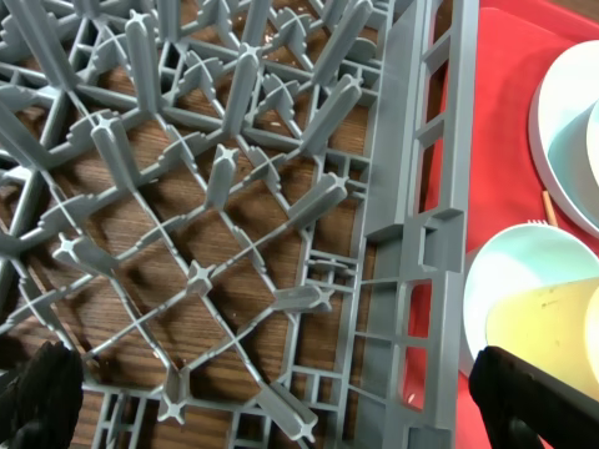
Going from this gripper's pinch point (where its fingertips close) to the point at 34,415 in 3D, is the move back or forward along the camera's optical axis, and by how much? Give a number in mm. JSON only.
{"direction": "back", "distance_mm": 19}

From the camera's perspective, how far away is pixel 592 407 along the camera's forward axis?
0.07 metres

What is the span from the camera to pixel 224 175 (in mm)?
184

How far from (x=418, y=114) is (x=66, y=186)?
21.5 cm

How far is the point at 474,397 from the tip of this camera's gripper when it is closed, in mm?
48

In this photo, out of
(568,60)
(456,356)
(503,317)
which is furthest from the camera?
(568,60)

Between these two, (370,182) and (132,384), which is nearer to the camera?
(132,384)

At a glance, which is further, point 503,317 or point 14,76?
point 503,317

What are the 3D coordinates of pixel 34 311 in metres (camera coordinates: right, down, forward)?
(-0.131, 0.043, 0.191)

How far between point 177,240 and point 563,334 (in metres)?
0.22

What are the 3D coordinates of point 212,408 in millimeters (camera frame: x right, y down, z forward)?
(-48, 102, 221)

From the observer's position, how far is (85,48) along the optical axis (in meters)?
0.24

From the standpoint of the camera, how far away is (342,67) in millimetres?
293

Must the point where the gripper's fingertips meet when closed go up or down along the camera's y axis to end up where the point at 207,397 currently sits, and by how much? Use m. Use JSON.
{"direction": "down", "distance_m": 0.068}

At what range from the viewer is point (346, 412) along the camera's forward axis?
25.0 centimetres

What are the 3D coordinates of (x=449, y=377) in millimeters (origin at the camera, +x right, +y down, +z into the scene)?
(63, 64, 171)

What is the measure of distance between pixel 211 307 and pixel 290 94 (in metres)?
0.15

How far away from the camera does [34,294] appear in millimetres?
205

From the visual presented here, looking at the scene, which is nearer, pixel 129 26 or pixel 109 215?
pixel 129 26

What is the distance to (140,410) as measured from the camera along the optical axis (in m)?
0.21

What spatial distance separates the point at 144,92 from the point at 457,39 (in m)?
0.17

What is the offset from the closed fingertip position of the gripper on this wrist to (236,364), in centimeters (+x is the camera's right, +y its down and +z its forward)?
(-3.3, 5.1, 14.9)

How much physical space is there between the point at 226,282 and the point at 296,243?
5.2 cm

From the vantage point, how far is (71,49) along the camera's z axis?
0.25 m

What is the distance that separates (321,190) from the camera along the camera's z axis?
0.20 m

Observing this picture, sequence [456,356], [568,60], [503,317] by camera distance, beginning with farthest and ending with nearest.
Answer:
1. [568,60]
2. [503,317]
3. [456,356]

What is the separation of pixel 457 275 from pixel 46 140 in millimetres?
231
